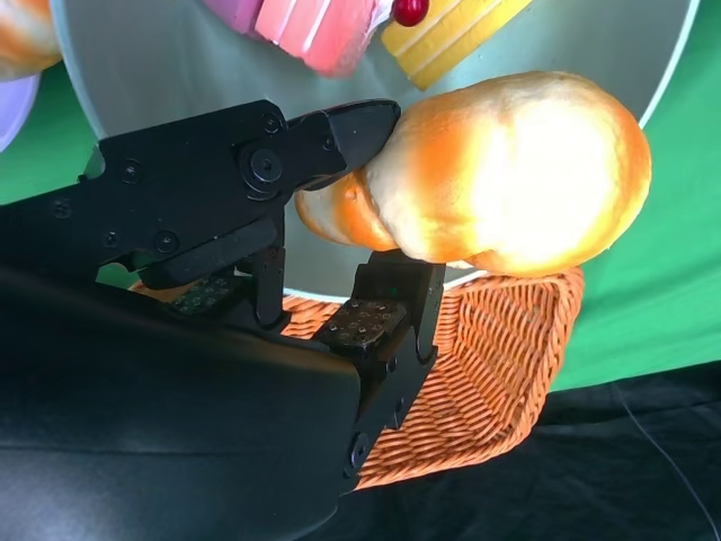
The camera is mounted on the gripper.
The distance between the camera and pixel (469, 414) comes out to 13in.
distance from pixel (403, 506) to pixel (469, 414) is roughly 17in
Of pixel (451, 460) and pixel (300, 26), the one with the larger depth is pixel (451, 460).
Comparing how far pixel (578, 471) and pixel (60, 138) are from the camera, the nearer is pixel (60, 138).
The distance from the camera to pixel (403, 506) exceeds that to pixel (196, 142) by 24in.
Going straight from pixel (300, 26) to pixel (60, 138) covers 5in.
